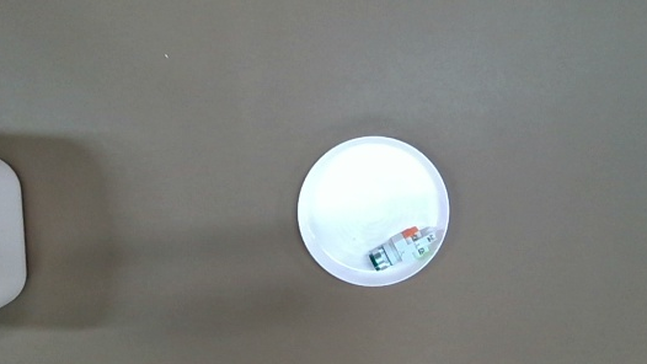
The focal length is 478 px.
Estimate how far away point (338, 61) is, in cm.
56.9
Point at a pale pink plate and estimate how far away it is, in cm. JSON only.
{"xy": [354, 198], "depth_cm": 57.5}
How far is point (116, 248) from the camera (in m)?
0.612
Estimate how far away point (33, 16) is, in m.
0.576
